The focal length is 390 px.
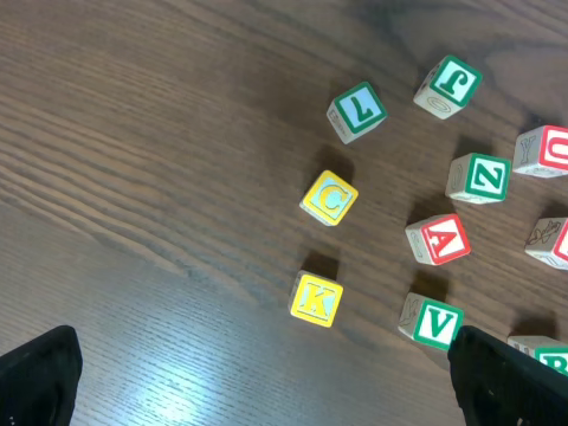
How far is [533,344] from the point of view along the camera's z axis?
28.3 centimetres

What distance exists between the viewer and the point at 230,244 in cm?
29.6

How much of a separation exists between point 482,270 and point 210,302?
212 mm

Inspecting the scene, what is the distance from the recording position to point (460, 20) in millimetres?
317

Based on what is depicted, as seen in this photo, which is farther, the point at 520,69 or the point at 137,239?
the point at 520,69

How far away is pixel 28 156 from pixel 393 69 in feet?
0.98

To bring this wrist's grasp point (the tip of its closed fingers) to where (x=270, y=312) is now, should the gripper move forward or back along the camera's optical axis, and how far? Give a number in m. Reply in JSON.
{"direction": "forward", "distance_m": 0.200}

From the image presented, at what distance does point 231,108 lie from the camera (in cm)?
30.2

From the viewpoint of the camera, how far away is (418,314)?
27.3cm

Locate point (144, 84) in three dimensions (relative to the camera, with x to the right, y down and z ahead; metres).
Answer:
(-0.111, -0.102, 0.299)

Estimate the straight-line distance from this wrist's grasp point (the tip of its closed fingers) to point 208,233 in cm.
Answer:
20.8

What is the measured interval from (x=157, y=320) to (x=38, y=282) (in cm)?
9.8

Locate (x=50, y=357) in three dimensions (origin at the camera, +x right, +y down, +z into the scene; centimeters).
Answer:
(-5.1, 3.2, 8.0)

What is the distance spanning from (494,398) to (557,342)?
25.8 centimetres

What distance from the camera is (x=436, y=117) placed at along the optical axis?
311mm

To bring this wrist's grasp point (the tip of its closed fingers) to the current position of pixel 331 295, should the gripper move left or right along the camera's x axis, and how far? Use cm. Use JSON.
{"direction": "right", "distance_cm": 3.9}

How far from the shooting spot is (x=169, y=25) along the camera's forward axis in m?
0.30

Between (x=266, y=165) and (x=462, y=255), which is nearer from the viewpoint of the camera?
(x=462, y=255)

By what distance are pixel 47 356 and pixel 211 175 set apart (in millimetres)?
227

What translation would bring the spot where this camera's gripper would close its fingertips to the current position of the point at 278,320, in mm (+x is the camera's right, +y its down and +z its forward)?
(2, 48, 200)

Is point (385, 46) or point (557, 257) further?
point (385, 46)

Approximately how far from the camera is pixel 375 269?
301 mm

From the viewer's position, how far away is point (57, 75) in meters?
0.30

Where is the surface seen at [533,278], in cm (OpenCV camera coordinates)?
(19.3, 5.1, 30.8)

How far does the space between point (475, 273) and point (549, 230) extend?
2.37 inches
